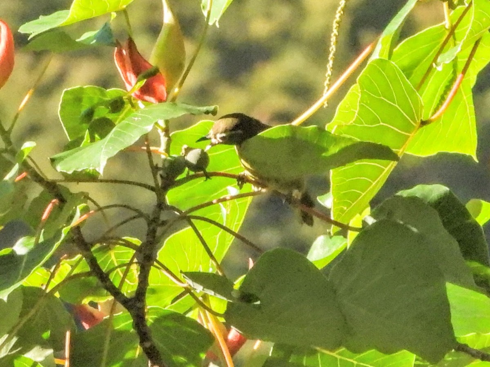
Kindly provide the distance between the thin twig located at (103,181) and the green leaf located at (123,136). Roughly is fine.
about 0.07 m
Along the viewing direction, how far away is the bird located at (239,135)? Roughly is fine.
about 0.61 m
Give the depth of the thin twig located at (103,181) relative to the camera. Roughly is fine.
about 0.51 m
Can you tell how far the seed pod located at (196,159) is from the camera? Roughly is fine.
about 0.50 m
How far back from the lens is the green leaf located at (123,136)? Roughly is fine.
about 0.45 m
